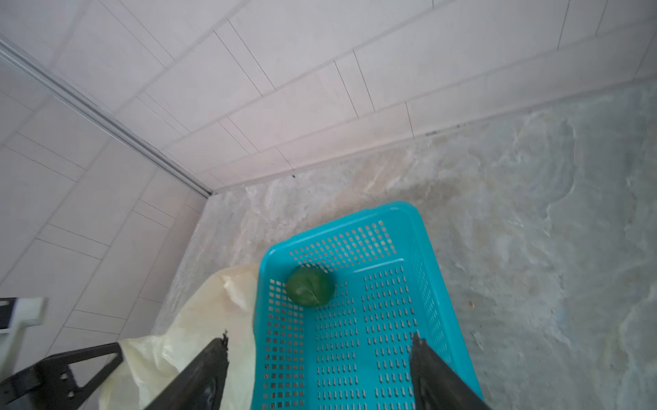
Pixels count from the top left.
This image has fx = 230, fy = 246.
For my lab report, what is the width of the dark green oval fruit? Measure in millimetres.
=> 76 millimetres.
please estimate depth for the teal basket
Measure in millimetres.
=> 358 millimetres.
Let me check the distance from the dark green oval fruit near column 309, row 285 to the teal basket near column 332, row 360. Measure in millimetres.
=> 113 millimetres.
